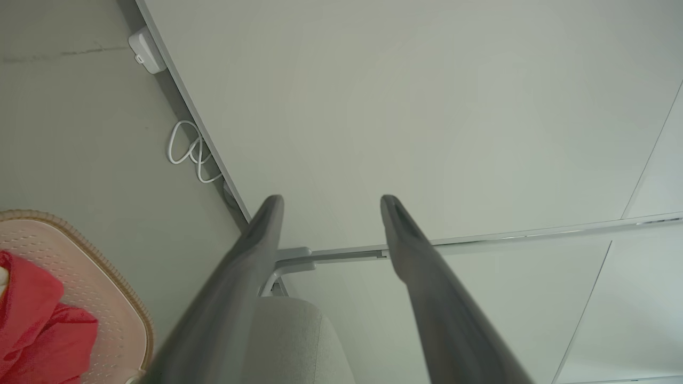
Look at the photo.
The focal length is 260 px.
Please estimate how far the spot at pixel x=338, y=40 lies from the spot at pixel x=81, y=333.
(A) 0.167 meters (B) 1.385 meters (C) 0.338 meters (D) 0.684 meters
-> (D) 0.684 meters
Length of the straight line joining the spot at pixel x=349, y=79 and the spot at pixel x=220, y=70?
(A) 0.468 meters (B) 0.315 meters
-> (B) 0.315 meters
Now find how far the spot at pixel x=476, y=56 is from the spot at pixel x=246, y=89.
(A) 1.074 meters (B) 0.548 meters (C) 0.279 meters
-> (B) 0.548 meters
hey which is further back, the spot at pixel x=349, y=79 or the spot at pixel x=81, y=333
(A) the spot at pixel x=81, y=333 (B) the spot at pixel x=349, y=79
-> (B) the spot at pixel x=349, y=79
In this image, is the spot at pixel x=338, y=40 over 1.2 meters away from the camera?
(A) No (B) Yes
-> (A) No
between the spot at pixel x=613, y=218 and the spot at pixel x=476, y=56 which is further from camera
(A) the spot at pixel x=613, y=218 (B) the spot at pixel x=476, y=56
-> (A) the spot at pixel x=613, y=218
